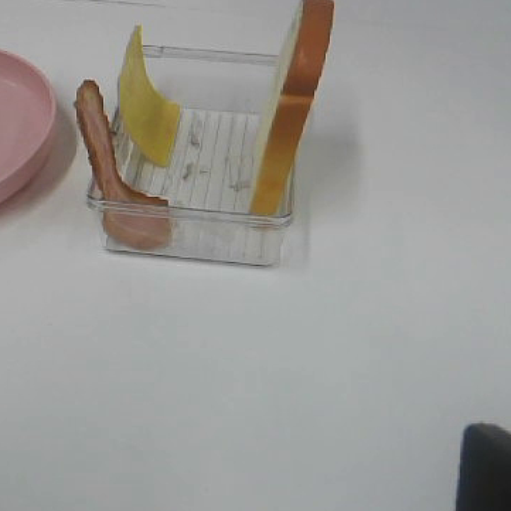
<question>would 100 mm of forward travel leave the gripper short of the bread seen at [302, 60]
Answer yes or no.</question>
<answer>yes</answer>
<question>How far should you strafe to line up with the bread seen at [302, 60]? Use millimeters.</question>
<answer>To be in line with the bread seen at [302, 60], the fingertips should slide 66 mm right.</answer>
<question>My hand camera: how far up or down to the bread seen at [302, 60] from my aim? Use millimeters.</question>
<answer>For the arm to point straight at the bread seen at [302, 60], its up/down shift in the gripper's own frame is 55 mm up.</answer>
